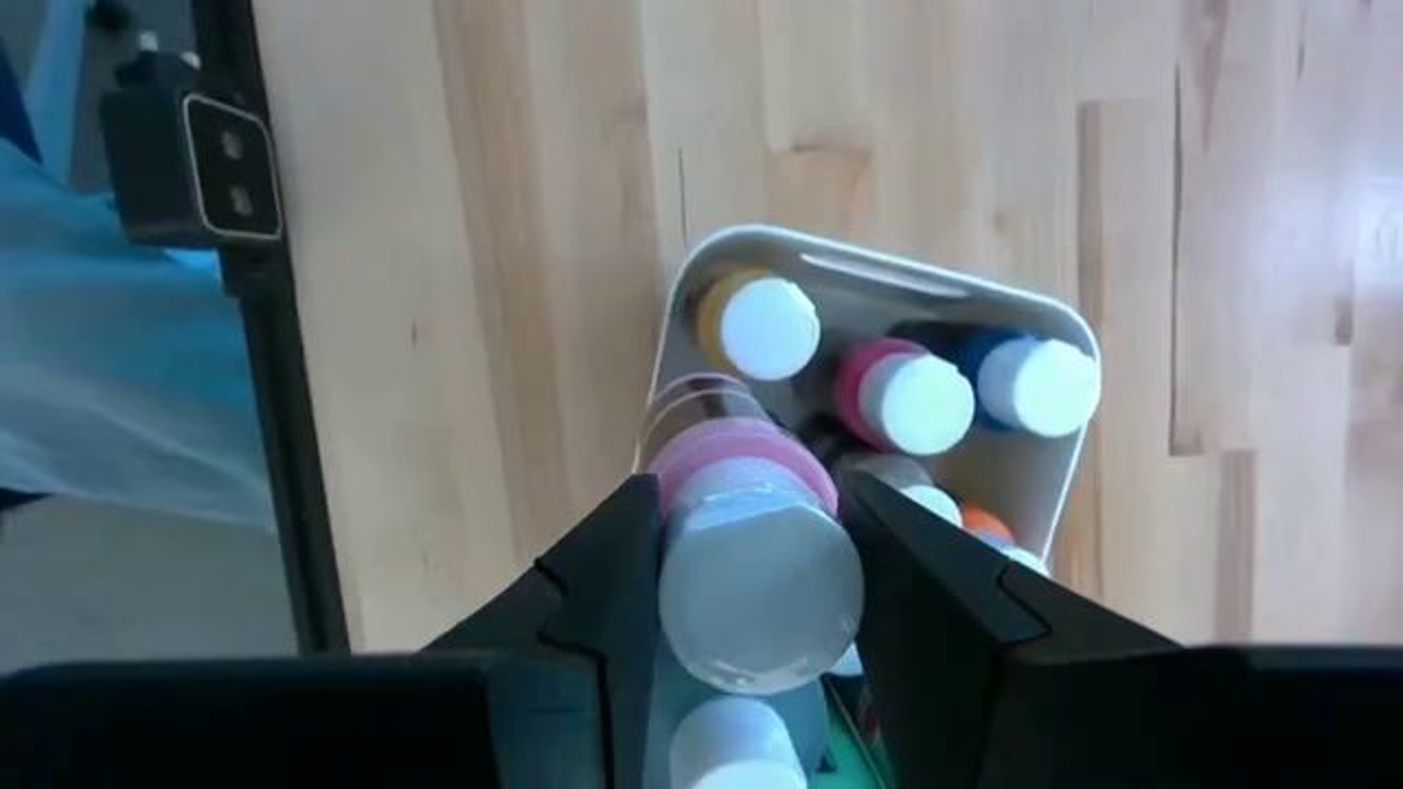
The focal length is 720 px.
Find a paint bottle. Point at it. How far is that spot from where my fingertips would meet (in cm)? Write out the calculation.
Where the fingertips would meet: pixel (767, 510), depth ≈ 10.9 cm
Paint bottle: pixel (1035, 373), depth ≈ 19.8 cm
Ahead = object depth − fingertip depth = 19.8 − 10.9 = 8.9 cm
Right of the fingertips ≈ 8.3 cm
Down from the fingertips ≈ -2.3 cm
Straight-line distance = √(ahead² + right² + down²) = √(8.9² + 8.3² + (-2.3)²) = 12.4 cm
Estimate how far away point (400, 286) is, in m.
0.276
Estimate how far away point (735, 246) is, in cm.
21.0
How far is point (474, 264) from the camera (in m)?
0.278
